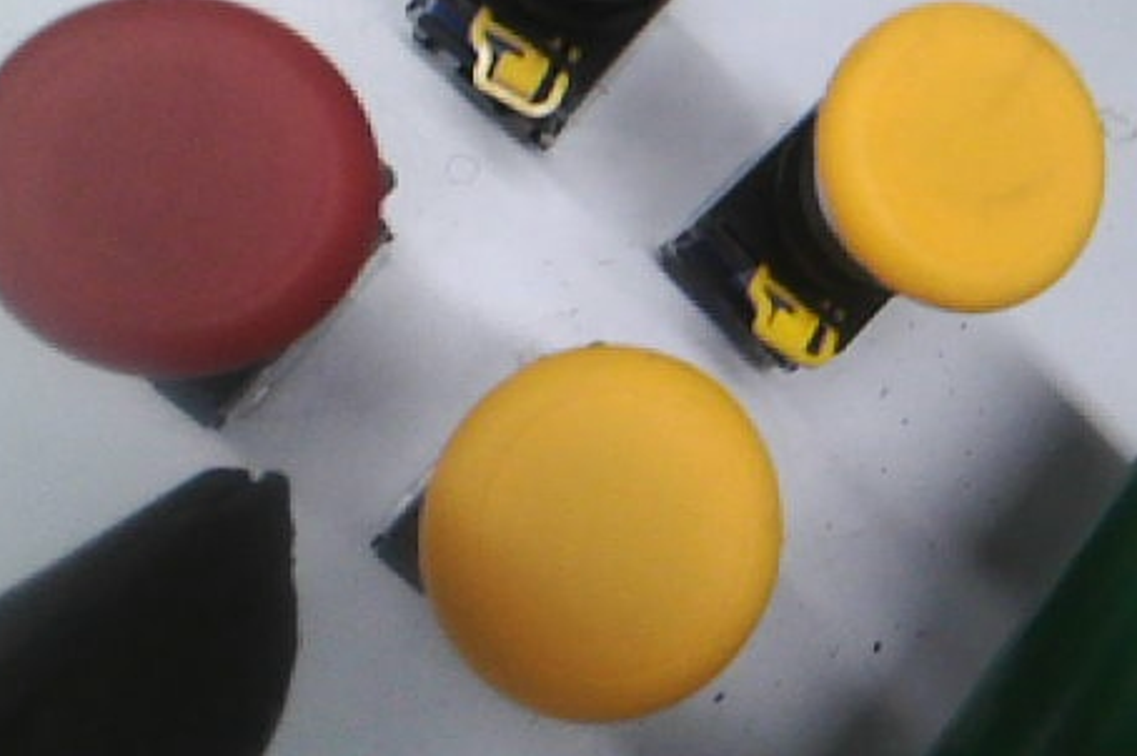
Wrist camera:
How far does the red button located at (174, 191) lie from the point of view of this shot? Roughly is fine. 121 millimetres
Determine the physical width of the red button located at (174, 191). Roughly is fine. 38 millimetres
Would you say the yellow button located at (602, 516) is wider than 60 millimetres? Nope
